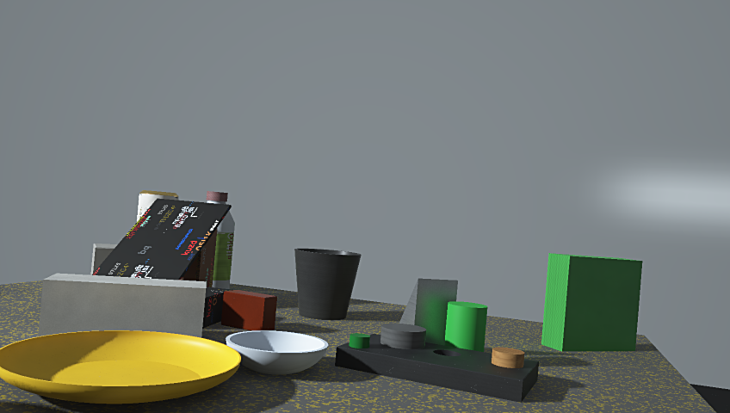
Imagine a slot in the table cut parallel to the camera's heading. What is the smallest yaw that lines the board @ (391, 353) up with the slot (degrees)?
66°
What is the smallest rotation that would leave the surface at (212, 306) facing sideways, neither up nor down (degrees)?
0°
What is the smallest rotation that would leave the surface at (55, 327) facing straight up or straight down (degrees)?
90°
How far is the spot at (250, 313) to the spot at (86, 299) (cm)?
16.2 cm
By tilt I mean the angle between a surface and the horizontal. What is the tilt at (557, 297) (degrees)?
90°
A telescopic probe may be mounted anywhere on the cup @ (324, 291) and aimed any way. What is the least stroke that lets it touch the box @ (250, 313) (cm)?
8.7 cm
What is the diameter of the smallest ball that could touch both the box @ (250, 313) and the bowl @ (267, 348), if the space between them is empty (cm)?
9.9 cm
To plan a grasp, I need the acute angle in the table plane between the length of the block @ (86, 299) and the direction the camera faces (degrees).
76°
